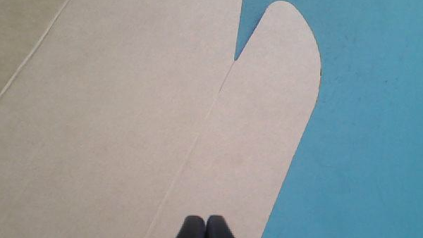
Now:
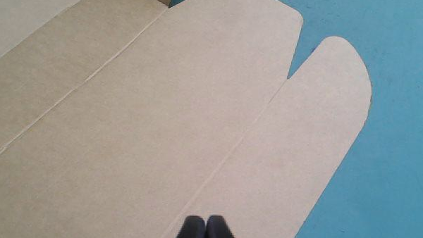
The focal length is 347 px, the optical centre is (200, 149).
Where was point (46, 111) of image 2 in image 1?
out of view
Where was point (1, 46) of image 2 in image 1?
out of view
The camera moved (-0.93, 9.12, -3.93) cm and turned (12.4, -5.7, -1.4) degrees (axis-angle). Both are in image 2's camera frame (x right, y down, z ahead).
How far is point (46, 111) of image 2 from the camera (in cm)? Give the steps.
Match in image 1: out of view, so can't triangulate
Estimated depth ≈ 37.7 cm
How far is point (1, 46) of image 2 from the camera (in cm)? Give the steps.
Match in image 1: out of view, so can't triangulate
Estimated depth ≈ 40.9 cm
